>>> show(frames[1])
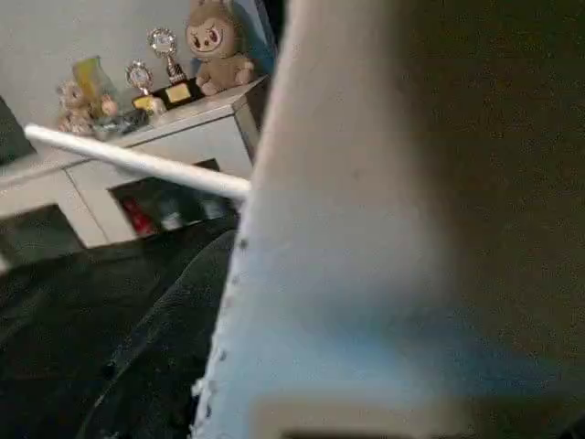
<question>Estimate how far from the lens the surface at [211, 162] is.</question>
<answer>27.5 inches</answer>
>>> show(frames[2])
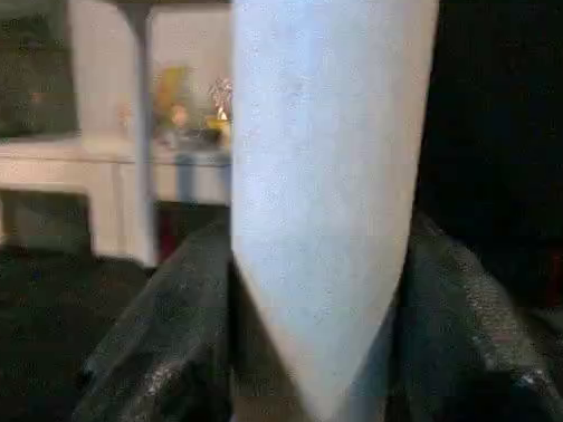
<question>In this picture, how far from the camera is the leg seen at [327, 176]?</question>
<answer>3.0 inches</answer>
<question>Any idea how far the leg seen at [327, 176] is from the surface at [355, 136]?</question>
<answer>0.3 inches</answer>
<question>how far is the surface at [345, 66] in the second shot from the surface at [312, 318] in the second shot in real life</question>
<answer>1.8 inches</answer>
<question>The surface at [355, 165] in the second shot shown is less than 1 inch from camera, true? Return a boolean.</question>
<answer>false</answer>
